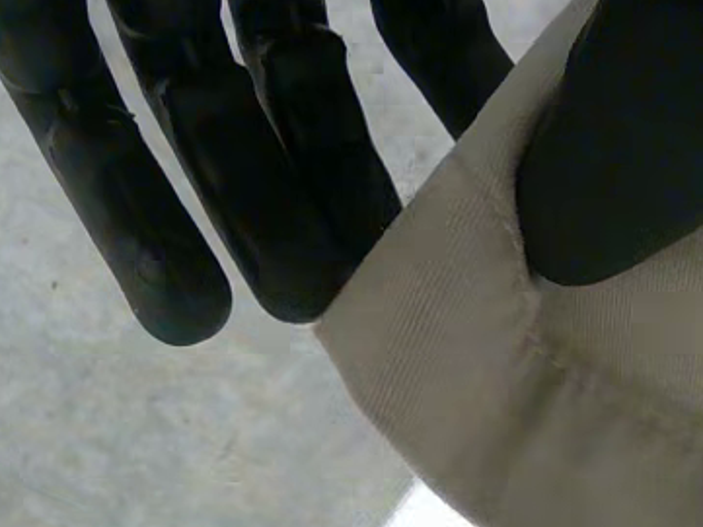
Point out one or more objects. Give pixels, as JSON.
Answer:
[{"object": "shorts", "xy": [696, 442]}]

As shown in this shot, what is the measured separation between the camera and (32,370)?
546mm

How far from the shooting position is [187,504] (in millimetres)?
570

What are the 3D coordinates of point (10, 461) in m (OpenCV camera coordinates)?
(-0.239, 0.140, 0.535)

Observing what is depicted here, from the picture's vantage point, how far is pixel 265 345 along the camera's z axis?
0.601 m

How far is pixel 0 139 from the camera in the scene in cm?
55.5

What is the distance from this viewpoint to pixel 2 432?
21.08 inches

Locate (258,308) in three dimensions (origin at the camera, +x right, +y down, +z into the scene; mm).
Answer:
(-73, 36, 602)

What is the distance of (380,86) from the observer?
65.3cm

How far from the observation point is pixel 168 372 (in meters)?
0.575

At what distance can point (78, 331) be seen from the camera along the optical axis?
0.558 m
